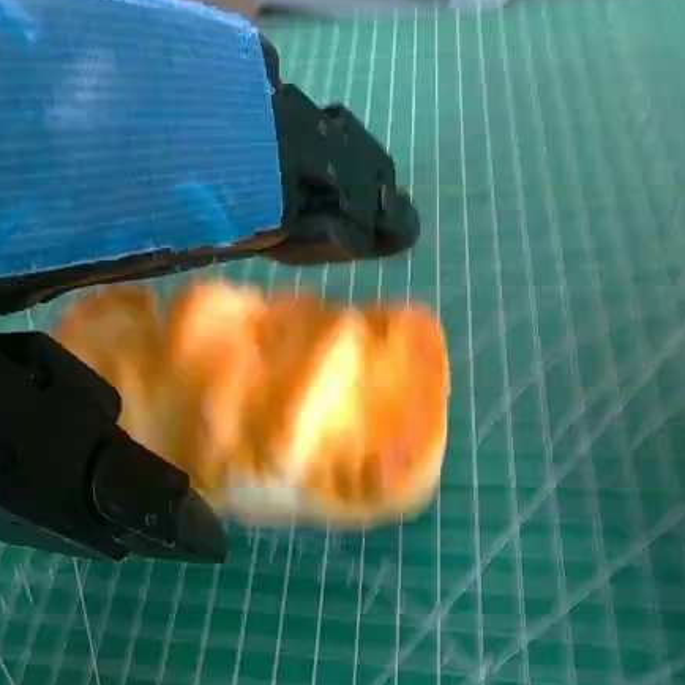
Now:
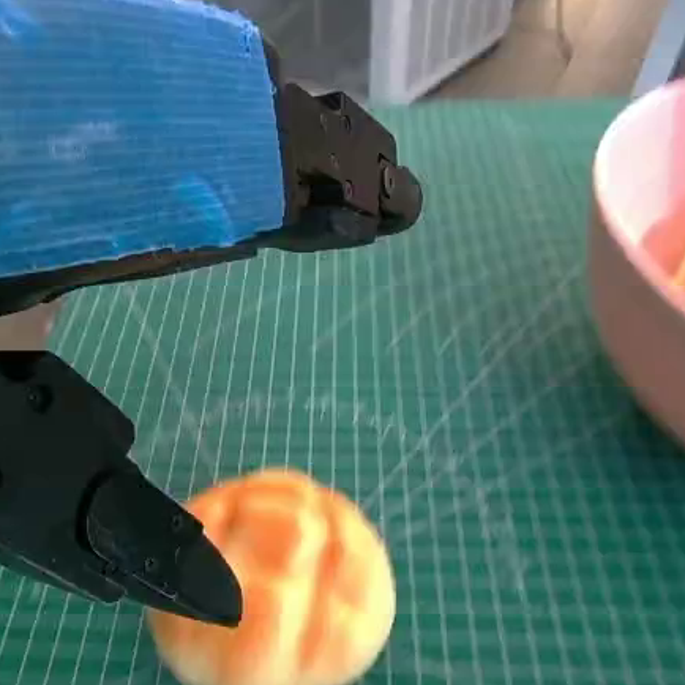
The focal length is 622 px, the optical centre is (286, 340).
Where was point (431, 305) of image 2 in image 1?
[470, 347]
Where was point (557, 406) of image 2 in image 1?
out of view
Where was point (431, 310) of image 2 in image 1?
[469, 356]
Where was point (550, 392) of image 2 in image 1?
[674, 527]
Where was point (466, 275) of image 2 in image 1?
[532, 291]
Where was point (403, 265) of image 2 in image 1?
[429, 275]
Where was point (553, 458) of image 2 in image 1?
[678, 679]
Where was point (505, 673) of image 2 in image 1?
out of view
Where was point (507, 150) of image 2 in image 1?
[612, 68]
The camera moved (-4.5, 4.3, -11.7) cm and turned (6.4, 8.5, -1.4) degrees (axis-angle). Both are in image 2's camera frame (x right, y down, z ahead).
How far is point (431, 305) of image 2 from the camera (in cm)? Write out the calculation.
In image 1: (470, 347)
Lens distortion: small
With the camera's turn undone = (470, 347) rotated by (-6.4, -8.5, 1.4) degrees = (373, 419)
Parallax in y = 419 - 305 = 114 px
Pixels from centre = 419 - 340 = 79 px
Depth = (focal length * move down - pixels from centre * move ahead) / parallax = (622 * 4.3 - 79 * (-11.7)) / 114 = (2674.6 - (-924.3)) / 114 = 3598.9 / 114 = 31.6 cm
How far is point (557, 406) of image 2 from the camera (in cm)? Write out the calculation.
In image 1: out of view, so can't triangulate
Depth by eye: about 26.9 cm
